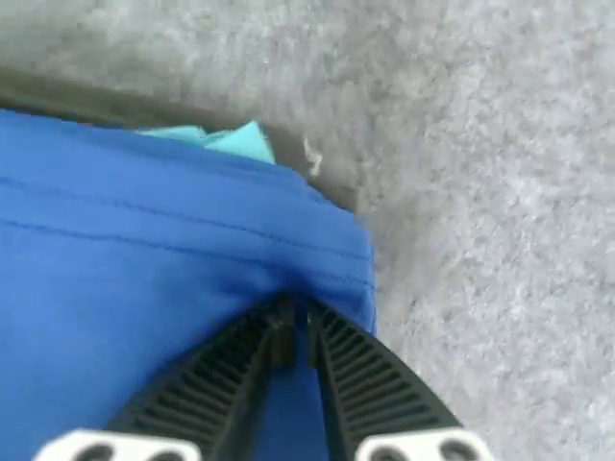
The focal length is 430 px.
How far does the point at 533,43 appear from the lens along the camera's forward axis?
176 millimetres

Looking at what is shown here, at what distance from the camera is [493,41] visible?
170mm

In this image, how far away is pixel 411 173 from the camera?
161mm

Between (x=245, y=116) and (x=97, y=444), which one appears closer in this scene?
(x=97, y=444)

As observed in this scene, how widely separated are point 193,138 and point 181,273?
0.119 feet

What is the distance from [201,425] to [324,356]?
0.106 feet

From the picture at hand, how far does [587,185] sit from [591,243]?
0.03m

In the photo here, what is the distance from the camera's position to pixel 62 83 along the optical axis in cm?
12.5

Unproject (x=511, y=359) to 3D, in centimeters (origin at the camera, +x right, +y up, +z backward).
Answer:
(8.0, -5.3, -17.8)

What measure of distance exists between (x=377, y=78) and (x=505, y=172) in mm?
65

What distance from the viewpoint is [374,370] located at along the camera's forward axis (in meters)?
0.10

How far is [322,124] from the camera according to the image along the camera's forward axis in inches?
5.91

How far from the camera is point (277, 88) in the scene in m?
0.14

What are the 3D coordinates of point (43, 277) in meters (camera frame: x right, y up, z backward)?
(-0.064, -0.011, -0.102)

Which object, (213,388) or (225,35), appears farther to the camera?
(225,35)

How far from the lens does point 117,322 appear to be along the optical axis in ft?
0.35

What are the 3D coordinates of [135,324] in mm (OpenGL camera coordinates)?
(-46, -23, -109)

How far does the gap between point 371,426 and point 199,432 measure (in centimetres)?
3.2

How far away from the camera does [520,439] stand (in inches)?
7.10

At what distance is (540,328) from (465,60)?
4.47 inches

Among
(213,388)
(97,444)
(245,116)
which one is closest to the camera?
(97,444)

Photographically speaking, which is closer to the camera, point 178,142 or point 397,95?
point 178,142

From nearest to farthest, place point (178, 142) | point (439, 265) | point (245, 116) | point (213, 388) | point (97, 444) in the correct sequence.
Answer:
point (97, 444)
point (213, 388)
point (178, 142)
point (245, 116)
point (439, 265)
